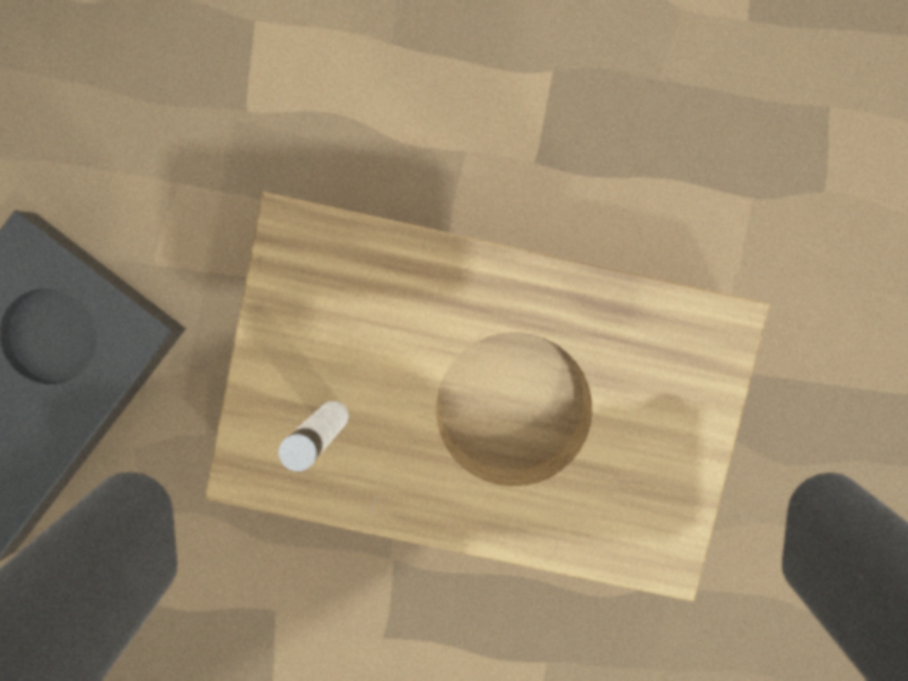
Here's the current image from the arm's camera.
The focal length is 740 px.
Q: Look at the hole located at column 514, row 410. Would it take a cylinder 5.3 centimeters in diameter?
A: No
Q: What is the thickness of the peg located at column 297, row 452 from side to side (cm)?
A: 0.7
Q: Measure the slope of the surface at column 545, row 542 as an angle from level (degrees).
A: 0
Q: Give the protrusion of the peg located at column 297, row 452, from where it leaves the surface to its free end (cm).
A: 3.6
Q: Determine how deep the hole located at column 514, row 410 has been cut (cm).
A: 1.5
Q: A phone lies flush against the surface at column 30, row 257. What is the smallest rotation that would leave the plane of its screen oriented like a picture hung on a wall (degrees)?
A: 90
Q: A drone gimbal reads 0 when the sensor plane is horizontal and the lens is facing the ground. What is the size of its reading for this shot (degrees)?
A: 6
